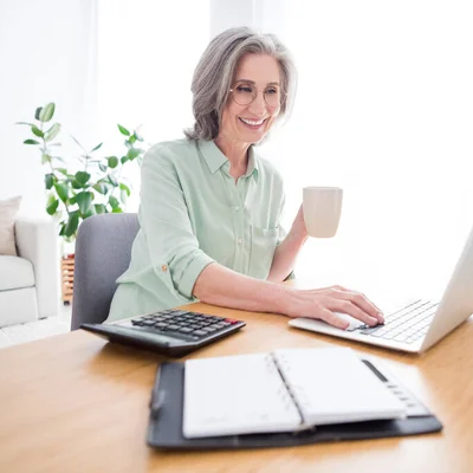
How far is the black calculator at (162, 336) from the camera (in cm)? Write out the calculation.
Endpoints: (80, 325), (245, 325)
Physical size ≈ 23.9 cm
Size in pixels = 245 - 80 = 165 px
Focal length ≈ 510 px
Distance = focal length * physical size / size in pixels = 510 * 23.9 / 165 = 73.9 cm
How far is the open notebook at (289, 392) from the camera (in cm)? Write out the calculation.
Endpoints: (182, 429), (427, 411)
Physical size ≈ 25.4 cm
Size in pixels = sqrt((427 - 182)^2 + (429 - 411)^2) = 246 px
Distance = focal length * physical size / size in pixels = 510 * 25.4 / 246 = 52.7 cm
